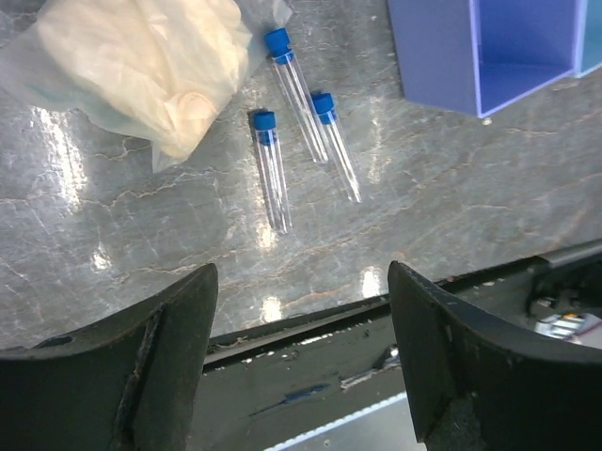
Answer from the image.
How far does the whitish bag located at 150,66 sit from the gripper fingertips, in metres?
0.117
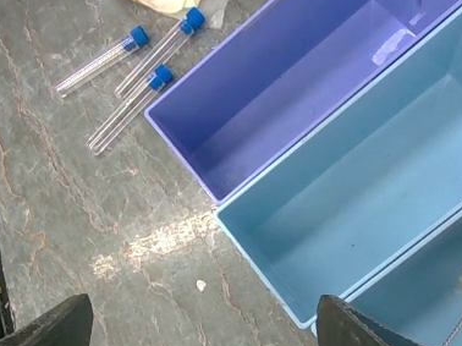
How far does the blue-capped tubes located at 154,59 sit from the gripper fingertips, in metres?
0.267
